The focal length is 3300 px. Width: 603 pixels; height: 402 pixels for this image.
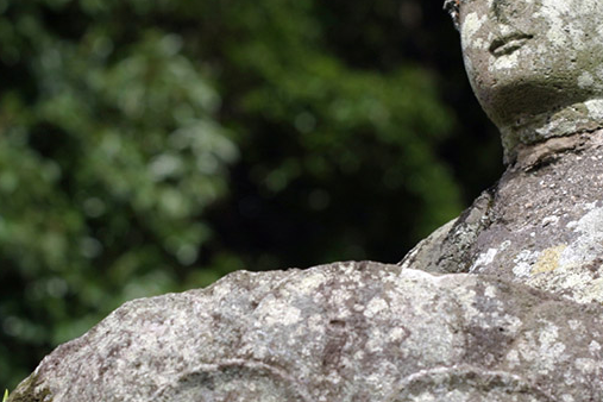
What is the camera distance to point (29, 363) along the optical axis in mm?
13680

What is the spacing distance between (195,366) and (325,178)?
12.0 meters

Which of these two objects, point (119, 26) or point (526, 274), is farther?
point (119, 26)

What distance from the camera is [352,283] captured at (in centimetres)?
504

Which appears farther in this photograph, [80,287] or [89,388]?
[80,287]

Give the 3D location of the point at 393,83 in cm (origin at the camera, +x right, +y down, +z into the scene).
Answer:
(47, -60, 1678)

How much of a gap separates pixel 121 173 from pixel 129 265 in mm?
460

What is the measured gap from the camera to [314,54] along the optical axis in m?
17.0

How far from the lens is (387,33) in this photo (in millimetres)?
19274

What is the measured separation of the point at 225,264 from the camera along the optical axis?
1504 centimetres

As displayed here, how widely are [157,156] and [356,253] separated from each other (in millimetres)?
2600

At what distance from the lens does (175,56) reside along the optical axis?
15.4m

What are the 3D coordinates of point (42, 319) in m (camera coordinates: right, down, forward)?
(-1.05, 0.48, 13.45)

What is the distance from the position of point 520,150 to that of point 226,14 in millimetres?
9839

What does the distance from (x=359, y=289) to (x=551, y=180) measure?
1.81 metres

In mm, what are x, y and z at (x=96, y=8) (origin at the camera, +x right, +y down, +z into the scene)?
(-903, -848, 14615)

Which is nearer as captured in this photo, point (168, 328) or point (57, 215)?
point (168, 328)

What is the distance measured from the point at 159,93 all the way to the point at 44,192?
148cm

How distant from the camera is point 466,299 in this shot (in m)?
5.04

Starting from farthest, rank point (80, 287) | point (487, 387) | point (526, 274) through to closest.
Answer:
point (80, 287)
point (526, 274)
point (487, 387)

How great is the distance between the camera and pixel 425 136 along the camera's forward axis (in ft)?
55.2

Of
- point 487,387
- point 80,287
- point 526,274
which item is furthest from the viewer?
point 80,287

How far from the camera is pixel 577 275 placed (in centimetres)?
564
